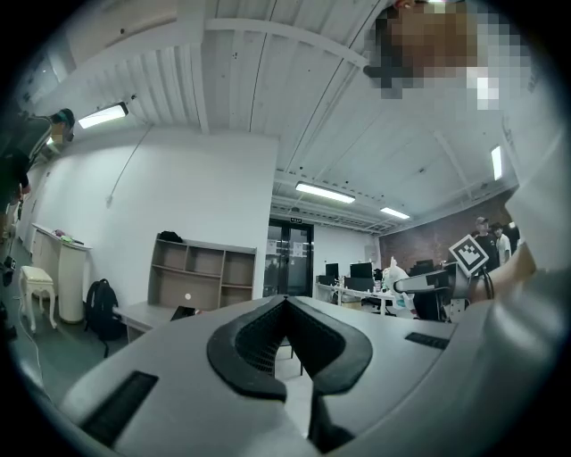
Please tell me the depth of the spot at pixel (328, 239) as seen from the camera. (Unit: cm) about 431.1 cm
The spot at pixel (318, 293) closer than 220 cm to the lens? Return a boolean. false
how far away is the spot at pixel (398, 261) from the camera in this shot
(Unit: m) about 3.797 m
